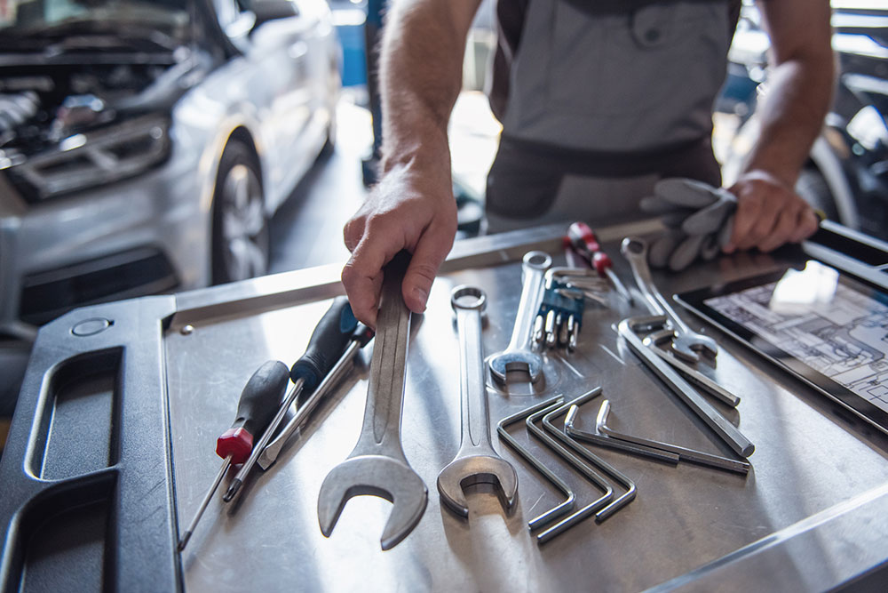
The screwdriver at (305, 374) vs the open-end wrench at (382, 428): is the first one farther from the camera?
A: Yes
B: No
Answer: A
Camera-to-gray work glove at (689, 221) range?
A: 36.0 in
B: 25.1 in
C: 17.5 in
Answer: B
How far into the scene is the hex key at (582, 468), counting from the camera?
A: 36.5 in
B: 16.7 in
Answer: B
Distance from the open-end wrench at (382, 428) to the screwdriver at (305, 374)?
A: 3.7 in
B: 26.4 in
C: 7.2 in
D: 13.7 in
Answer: A
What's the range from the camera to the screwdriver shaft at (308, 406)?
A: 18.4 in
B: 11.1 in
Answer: A
